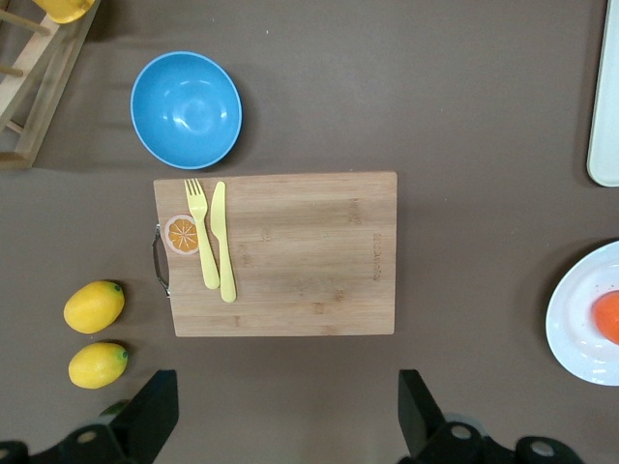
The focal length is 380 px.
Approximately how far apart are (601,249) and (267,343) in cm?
48.8

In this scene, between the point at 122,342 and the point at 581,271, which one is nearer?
the point at 581,271

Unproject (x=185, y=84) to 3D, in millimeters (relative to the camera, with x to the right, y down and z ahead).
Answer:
(-163, -194, 476)

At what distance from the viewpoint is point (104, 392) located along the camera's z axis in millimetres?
614

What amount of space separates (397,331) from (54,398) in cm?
57.7

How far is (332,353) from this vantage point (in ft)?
1.899

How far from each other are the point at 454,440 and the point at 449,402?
0.564 meters

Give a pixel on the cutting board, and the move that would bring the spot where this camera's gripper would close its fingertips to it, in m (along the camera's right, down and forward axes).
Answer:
[281,254], offset (-0.033, -0.036, 0.366)

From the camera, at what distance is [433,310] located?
0.555 meters

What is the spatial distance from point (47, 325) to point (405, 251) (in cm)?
56.7

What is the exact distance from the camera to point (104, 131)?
51.1 cm

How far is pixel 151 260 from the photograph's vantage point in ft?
1.816

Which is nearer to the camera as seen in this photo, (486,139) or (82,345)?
(486,139)

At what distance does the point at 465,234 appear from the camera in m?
0.525

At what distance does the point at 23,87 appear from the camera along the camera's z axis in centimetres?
44.0

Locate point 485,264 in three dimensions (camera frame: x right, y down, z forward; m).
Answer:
(0.247, 0.040, 0.535)

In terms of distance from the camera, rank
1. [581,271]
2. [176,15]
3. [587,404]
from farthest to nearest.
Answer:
[587,404] > [581,271] > [176,15]

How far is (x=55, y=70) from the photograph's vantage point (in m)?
0.480
